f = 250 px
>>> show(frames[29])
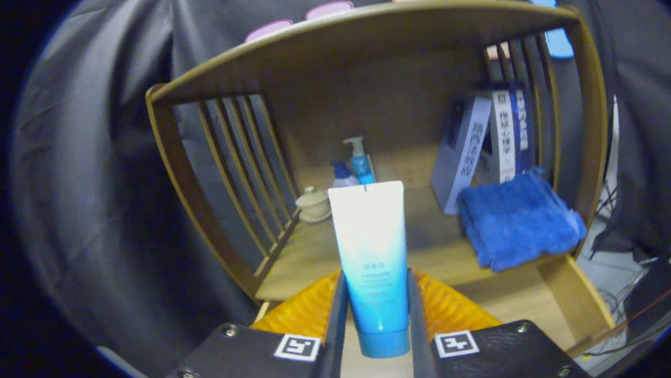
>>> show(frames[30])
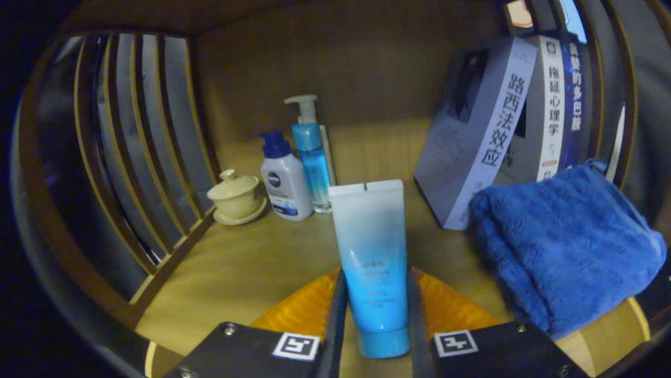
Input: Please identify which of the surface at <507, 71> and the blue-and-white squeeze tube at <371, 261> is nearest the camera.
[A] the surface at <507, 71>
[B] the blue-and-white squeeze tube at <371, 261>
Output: [B] the blue-and-white squeeze tube at <371, 261>
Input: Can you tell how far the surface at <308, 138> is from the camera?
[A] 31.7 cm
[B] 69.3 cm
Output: [A] 31.7 cm
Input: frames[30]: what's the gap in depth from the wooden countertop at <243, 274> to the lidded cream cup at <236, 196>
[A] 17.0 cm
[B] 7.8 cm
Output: [B] 7.8 cm
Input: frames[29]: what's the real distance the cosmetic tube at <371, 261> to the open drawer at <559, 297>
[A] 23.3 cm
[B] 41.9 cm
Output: [B] 41.9 cm
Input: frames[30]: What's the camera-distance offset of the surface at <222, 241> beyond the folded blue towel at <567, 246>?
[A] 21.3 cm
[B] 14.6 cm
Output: [A] 21.3 cm
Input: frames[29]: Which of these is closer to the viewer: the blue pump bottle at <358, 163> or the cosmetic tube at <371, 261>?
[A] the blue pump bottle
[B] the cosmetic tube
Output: [B] the cosmetic tube
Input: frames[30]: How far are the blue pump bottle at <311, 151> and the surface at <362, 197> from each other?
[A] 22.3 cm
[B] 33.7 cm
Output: [A] 22.3 cm
